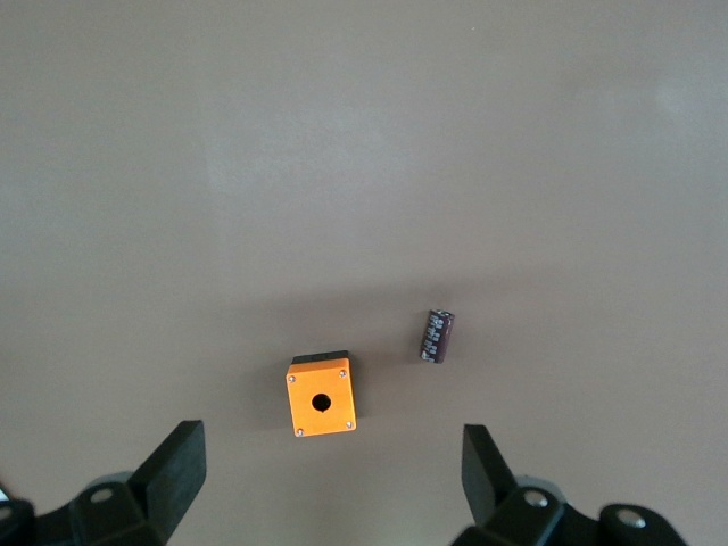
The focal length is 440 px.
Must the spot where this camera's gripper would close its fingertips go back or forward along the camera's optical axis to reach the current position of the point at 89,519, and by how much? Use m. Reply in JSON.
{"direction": "back", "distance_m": 0.066}

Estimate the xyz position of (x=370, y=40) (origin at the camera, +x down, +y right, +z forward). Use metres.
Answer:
(-0.271, 0.004, 0.505)

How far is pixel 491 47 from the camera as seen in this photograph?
0.511 m

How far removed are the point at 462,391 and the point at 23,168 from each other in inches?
23.60

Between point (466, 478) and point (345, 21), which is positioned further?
point (345, 21)

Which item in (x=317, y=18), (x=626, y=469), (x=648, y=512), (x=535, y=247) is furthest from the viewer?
(x=626, y=469)

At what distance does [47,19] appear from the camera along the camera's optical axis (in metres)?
0.489

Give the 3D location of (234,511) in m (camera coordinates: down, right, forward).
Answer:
(0.318, -0.177, 0.586)

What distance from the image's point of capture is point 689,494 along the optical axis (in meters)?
0.607

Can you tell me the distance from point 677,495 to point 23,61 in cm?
99.3

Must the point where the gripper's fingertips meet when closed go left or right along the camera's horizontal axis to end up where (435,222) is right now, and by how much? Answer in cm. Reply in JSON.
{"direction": "right", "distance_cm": 9.4}

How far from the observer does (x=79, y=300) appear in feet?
1.762

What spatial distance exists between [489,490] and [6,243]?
2.056ft

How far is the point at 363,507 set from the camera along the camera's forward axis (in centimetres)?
59.2

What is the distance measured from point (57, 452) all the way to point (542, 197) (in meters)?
0.697

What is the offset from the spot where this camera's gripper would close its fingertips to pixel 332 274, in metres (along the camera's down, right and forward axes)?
(-0.060, -0.031, 0.381)

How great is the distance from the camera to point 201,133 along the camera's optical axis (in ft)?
1.686

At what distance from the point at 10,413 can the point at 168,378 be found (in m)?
0.207

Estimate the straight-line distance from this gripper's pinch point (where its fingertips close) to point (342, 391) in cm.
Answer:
34.6

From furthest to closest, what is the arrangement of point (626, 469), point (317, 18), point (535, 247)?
1. point (626, 469)
2. point (535, 247)
3. point (317, 18)

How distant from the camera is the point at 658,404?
1.921 feet

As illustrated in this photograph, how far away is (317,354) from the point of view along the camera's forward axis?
0.556 metres

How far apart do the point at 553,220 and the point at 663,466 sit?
1.248 feet

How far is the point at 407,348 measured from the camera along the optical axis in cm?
56.2

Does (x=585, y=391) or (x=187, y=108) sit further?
(x=585, y=391)

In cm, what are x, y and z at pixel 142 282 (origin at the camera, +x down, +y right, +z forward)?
(1.0, -27.5, 53.7)
